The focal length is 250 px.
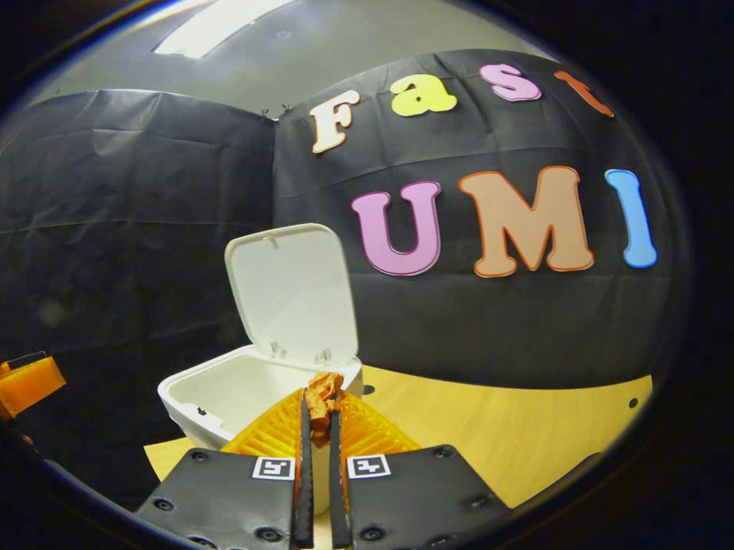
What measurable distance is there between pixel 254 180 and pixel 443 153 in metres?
0.922

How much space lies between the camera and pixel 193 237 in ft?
2.878

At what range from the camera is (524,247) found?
22.58 inches

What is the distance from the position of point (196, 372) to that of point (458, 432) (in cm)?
49.7

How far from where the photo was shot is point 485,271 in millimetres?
640

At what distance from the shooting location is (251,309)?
13.41 inches

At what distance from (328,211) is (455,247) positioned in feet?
1.686

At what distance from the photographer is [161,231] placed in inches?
31.23

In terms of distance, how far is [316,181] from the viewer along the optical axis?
3.240ft

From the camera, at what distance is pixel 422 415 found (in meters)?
0.477

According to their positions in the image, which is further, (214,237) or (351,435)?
(214,237)

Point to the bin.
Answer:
[228, 397]

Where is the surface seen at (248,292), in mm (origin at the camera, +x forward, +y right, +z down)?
(335, -170, 27)

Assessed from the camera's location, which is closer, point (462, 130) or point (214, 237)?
point (462, 130)

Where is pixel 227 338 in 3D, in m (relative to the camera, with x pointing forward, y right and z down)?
(0.917, -0.583, 0.302)

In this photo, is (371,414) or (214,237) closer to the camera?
(371,414)

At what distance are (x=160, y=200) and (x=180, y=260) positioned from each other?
330mm

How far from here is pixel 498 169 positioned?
587 mm
